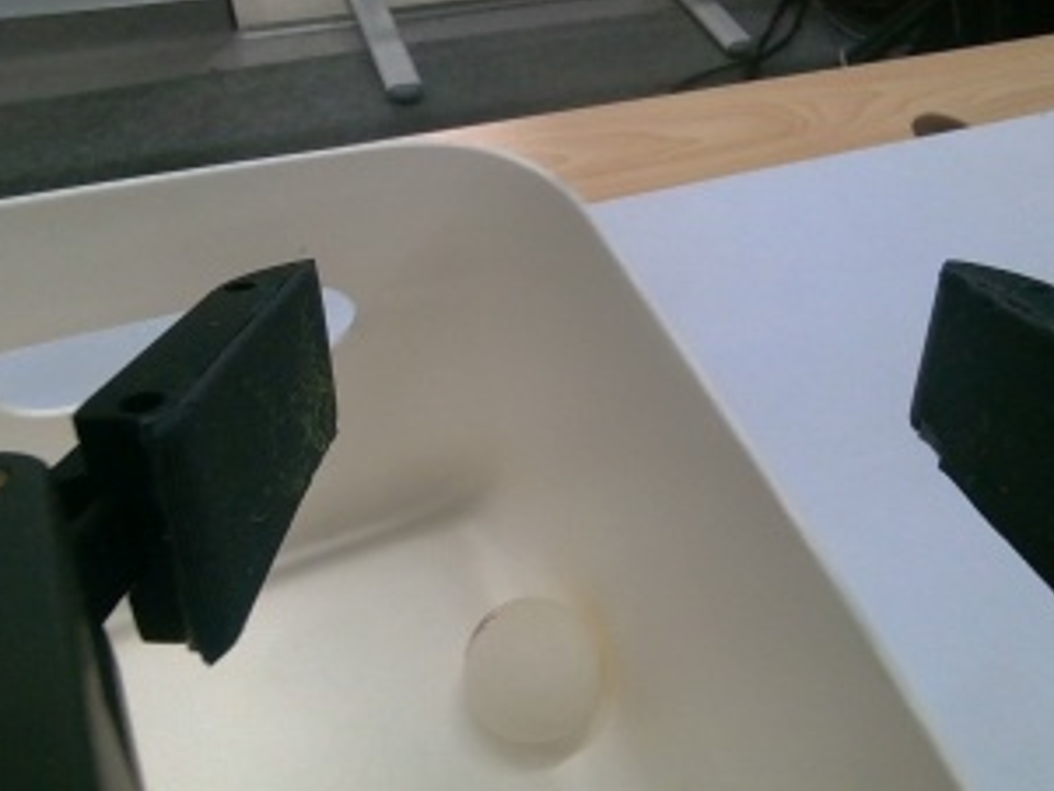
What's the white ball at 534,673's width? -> Width-wise, the white ball at 534,673 comes in at 4.1 centimeters.
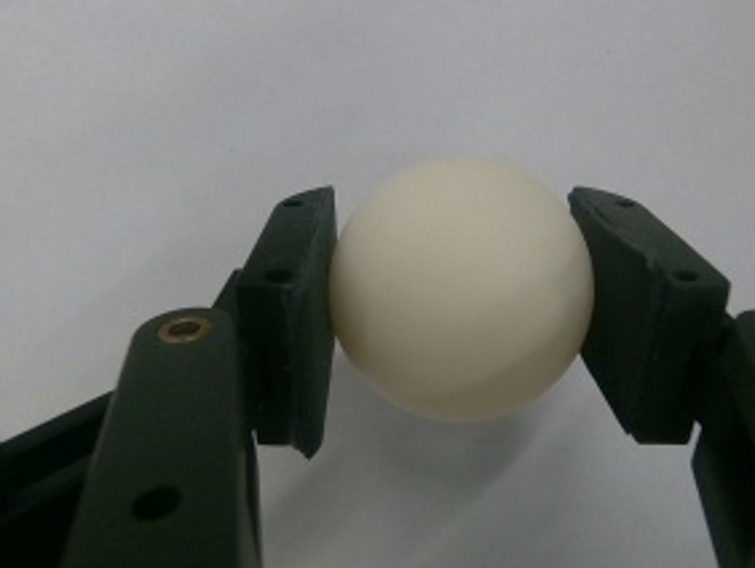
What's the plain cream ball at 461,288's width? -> Width-wise, the plain cream ball at 461,288 comes in at 4.5 centimeters.
